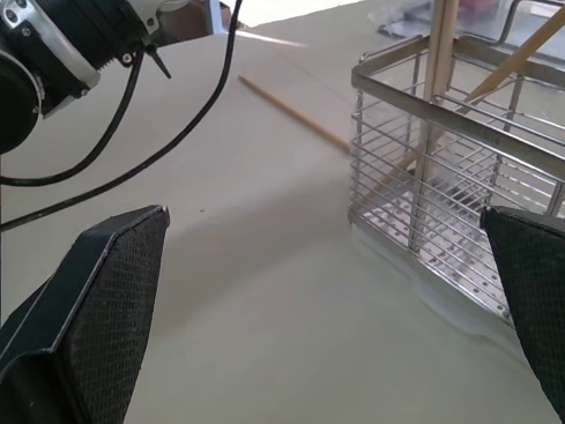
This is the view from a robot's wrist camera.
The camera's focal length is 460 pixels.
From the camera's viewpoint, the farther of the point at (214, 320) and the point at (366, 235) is the point at (366, 235).
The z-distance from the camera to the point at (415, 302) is 0.320 metres.
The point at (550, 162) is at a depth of 0.205 metres.
